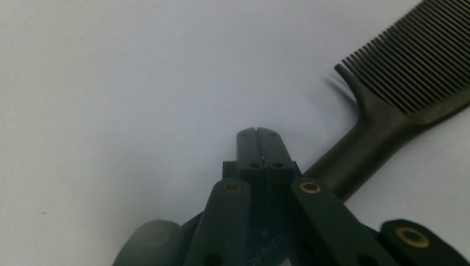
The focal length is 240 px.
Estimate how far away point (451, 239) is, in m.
0.098
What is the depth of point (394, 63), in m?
0.118
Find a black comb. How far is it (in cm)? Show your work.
Location: (405, 74)
Edge pixels: (358, 51), (420, 132)
Size in pixels = √((420 - 358)² + (132 - 51)²) = 102 px
True size ≈ 4.8 cm
Depth = focal length × true size / size in pixels = 240 × 4.8 / 102 = 11.3 cm
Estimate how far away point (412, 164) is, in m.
0.107
